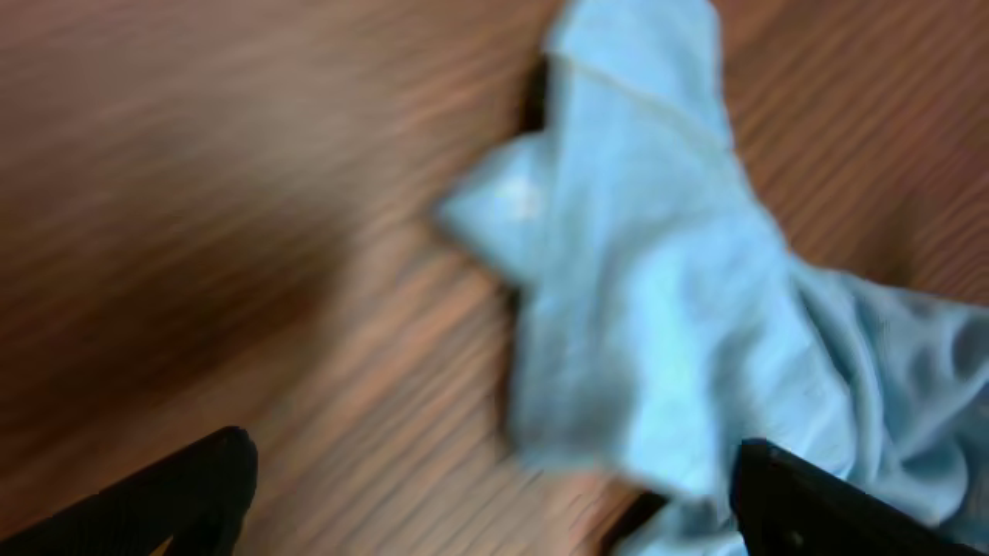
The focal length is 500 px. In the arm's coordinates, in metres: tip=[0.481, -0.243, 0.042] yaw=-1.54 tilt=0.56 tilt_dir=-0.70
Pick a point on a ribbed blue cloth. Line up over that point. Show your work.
Ribbed blue cloth: pixel (702, 345)
Spot straight below the gripper: (427, 392)
Gap right in the image ≈ 0.072 m
Gap up in the image ≈ 0.014 m
Image right, in the arm's axes = (cos(yaw), sin(yaw)) = (cos(-1.54), sin(-1.54)) = (0.031, -1.000)
Image up, in the arm's axes = (-sin(yaw), cos(yaw)) = (1.000, 0.031)
Move = gap right × image right + gap up × image up = 0.072 × (0.031, -1.000) + 0.014 × (1.000, 0.031) = (0.016, -0.072) m
New position = tip + move = (0.481, -0.243) + (0.016, -0.072) = (0.497, -0.315) m
Length of the move = √(0.016² + (-0.072)²) = 0.074 m
Lined up to begin with (within 0.02 m)? 0.074 ≥ 0.02, so no
